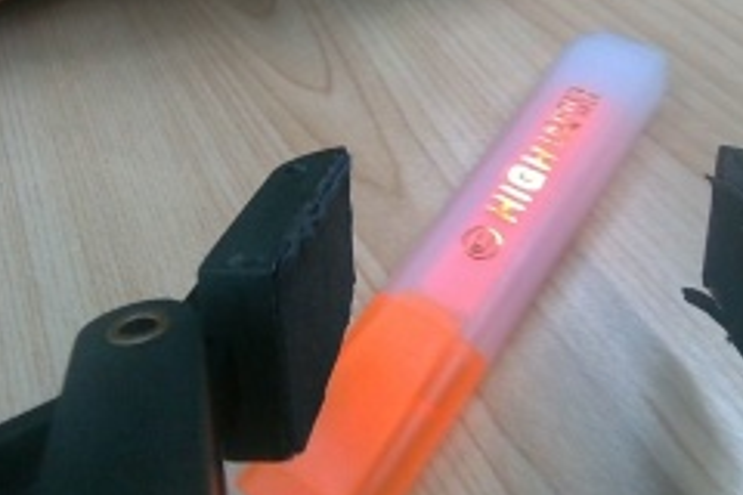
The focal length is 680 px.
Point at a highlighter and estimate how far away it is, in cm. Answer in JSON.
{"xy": [431, 332], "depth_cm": 11.8}
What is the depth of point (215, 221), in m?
0.153
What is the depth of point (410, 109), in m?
0.168
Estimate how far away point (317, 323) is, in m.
0.079
